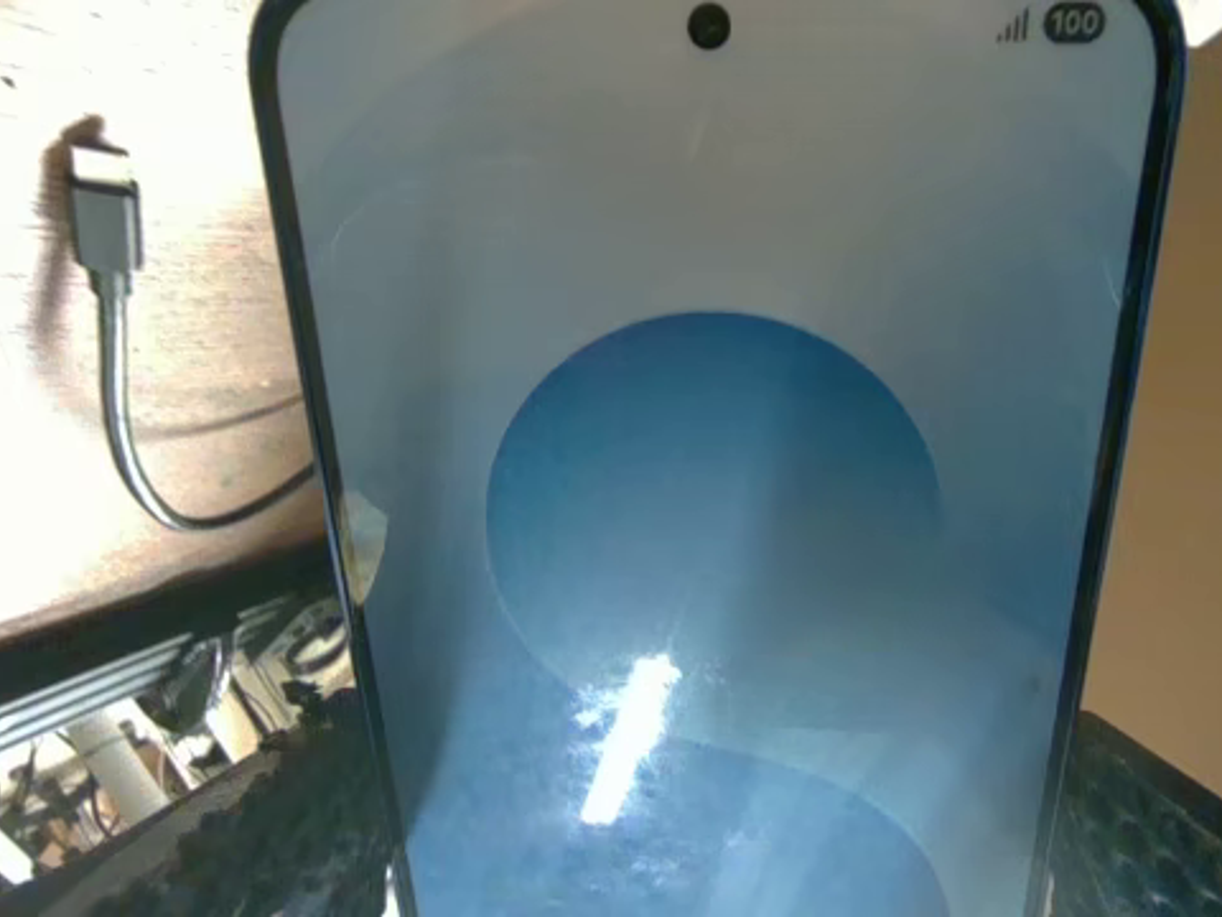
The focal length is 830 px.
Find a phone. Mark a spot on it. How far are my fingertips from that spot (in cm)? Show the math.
Where the fingertips would meet: at (723, 753), depth ≈ 9.5 cm
Phone: at (716, 250), depth ≈ 7.4 cm
Ahead = object depth - fingertip depth = 7.4 - 9.5 = -2.1 cm
Right of the fingertips ≈ 0.0 cm
Down from the fingertips ≈ -5.2 cm
Straight-line distance = √(ahead² + right² + down²) = √((-2.1)² + 0.0² + (-5.2)²) = 5.6 cm
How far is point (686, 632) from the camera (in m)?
0.087
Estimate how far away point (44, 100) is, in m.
0.133
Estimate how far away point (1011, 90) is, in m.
0.069
